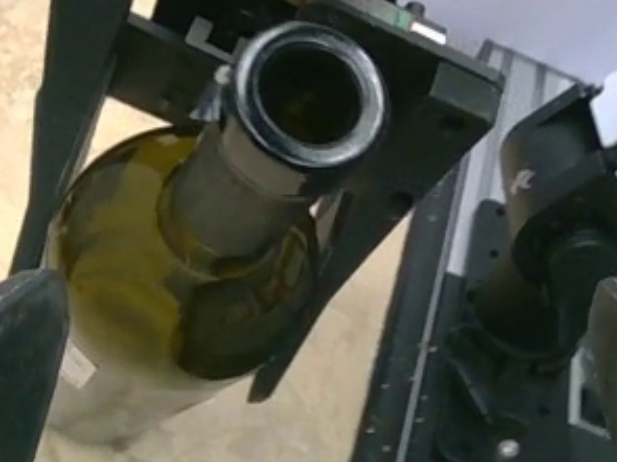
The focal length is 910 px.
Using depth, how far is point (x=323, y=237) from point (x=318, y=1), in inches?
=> Just about 3.0in.
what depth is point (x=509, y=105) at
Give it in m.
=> I'd estimate 0.688m.
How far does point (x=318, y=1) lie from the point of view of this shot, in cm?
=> About 23.7cm from the camera.
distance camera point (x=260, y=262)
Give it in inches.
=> It's 8.8in away.
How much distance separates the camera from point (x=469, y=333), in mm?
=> 505mm, roughly.
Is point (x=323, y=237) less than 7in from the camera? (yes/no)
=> No.
